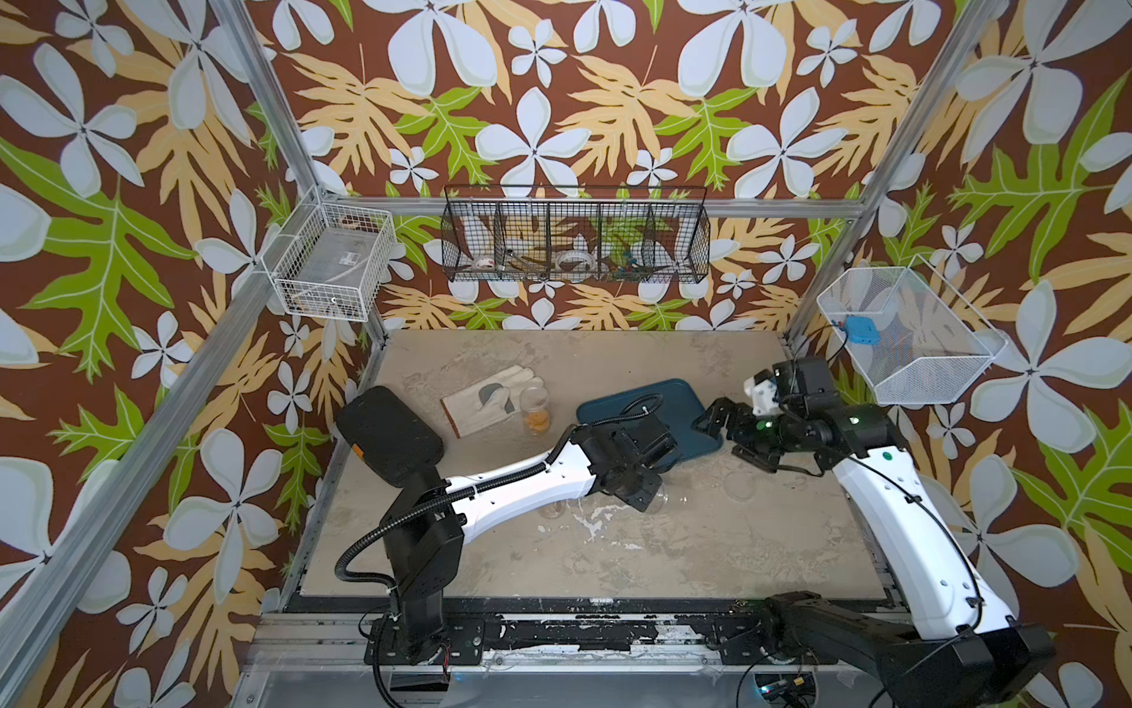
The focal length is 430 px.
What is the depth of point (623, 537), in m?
0.875
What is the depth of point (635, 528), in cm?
88.9
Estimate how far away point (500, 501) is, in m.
0.478
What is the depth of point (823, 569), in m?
0.839
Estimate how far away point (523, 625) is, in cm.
77.8
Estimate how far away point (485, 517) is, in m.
0.465
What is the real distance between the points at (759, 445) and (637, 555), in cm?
36.7
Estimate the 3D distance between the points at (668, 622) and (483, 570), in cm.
35.6
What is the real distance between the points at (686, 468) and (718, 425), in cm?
34.2
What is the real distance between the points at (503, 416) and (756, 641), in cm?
67.7
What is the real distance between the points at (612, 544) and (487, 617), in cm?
27.2
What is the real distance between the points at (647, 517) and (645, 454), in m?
0.342
